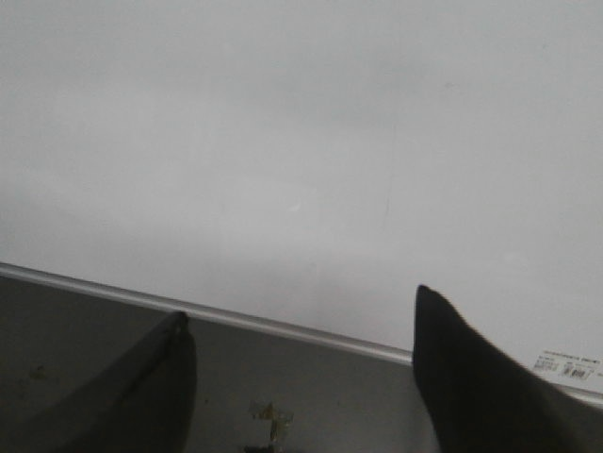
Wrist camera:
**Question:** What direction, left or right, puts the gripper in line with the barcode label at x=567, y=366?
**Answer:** right

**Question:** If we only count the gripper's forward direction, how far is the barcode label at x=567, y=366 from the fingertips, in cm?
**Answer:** about 23.5 centimetres

